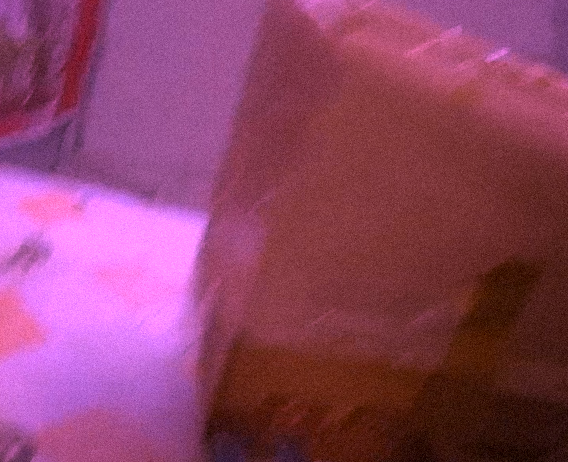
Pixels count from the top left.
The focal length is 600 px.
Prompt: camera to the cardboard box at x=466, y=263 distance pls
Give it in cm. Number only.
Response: 24.9

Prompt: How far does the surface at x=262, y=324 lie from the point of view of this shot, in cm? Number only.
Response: 25.7

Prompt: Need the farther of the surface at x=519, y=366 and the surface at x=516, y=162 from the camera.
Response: surface at x=519, y=366

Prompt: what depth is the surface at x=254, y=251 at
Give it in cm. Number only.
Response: 25.2

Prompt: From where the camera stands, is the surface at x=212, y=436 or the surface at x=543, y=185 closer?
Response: surface at x=543, y=185

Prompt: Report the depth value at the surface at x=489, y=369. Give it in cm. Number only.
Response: 27.5

